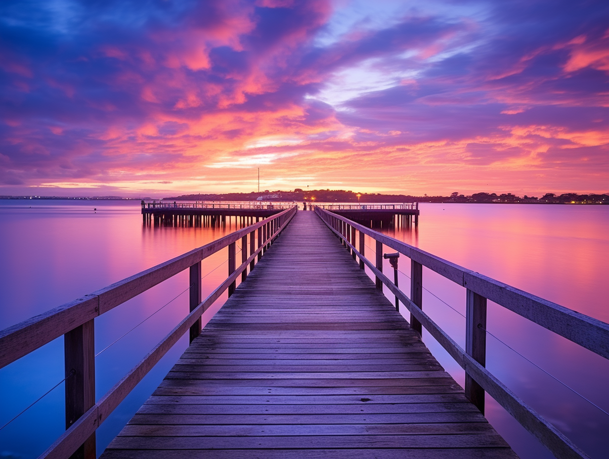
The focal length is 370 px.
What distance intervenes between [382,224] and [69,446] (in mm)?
51246

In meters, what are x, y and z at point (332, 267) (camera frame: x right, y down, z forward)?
(0.65, 0.88, 8.50)

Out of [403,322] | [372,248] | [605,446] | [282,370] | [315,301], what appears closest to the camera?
[282,370]

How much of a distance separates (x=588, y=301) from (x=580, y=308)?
4.71 ft

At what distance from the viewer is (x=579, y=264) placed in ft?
79.6

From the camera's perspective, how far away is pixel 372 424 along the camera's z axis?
7.71 ft

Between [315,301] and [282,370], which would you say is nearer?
[282,370]

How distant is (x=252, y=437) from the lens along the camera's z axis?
2.21m

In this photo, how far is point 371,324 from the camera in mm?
4406

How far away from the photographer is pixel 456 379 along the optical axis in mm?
8883

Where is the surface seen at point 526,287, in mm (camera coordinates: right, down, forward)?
(10881, 2844, 18125)

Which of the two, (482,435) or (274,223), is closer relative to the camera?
(482,435)

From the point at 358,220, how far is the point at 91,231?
32926 mm

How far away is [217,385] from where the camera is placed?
2.86 m

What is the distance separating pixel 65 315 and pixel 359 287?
5284mm

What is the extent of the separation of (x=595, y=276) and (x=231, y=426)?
24.6 meters

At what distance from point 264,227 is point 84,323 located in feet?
32.5

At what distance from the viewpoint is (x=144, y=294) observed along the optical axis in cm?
1612

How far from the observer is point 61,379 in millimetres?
9352

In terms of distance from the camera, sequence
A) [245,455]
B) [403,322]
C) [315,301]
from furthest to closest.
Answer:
[315,301]
[403,322]
[245,455]

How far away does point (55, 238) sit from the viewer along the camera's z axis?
35.8 metres

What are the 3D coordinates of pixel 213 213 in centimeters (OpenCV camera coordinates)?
(-1254, -222, 5119)

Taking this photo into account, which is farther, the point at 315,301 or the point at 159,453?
the point at 315,301
